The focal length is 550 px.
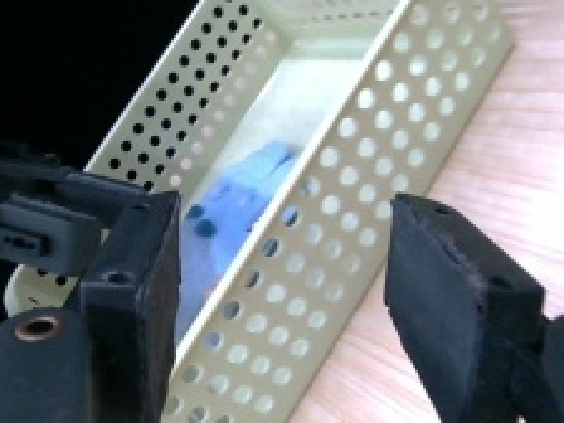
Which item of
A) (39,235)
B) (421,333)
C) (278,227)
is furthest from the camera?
(278,227)

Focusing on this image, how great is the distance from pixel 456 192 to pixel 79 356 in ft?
0.776

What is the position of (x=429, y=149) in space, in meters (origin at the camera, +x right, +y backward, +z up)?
(0.070, -0.271, 0.030)

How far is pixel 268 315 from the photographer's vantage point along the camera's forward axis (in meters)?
0.235

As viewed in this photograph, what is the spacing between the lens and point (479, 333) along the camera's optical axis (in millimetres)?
74

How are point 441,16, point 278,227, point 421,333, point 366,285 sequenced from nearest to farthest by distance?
point 421,333 < point 278,227 < point 441,16 < point 366,285

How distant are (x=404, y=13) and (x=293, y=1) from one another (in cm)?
17.8

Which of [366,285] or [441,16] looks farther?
[366,285]

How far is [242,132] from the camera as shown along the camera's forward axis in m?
0.419

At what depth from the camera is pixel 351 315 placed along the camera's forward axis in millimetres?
270

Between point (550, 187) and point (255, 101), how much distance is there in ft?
0.796

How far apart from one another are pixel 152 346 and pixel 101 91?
91.9cm

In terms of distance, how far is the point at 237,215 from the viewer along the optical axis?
1.090 ft

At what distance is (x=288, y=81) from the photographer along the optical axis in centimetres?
41.6

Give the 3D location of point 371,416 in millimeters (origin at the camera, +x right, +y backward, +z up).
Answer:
(37, -241, -87)

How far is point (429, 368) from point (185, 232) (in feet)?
0.899

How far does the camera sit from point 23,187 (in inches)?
9.84

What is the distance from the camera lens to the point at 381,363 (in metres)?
0.250

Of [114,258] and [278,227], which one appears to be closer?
[114,258]

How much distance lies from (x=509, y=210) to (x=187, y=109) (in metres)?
0.240

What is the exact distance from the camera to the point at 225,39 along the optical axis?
0.407 metres

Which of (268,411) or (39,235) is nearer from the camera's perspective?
(39,235)

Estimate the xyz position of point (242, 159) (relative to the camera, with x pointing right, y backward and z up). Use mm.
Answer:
(-28, -371, 35)
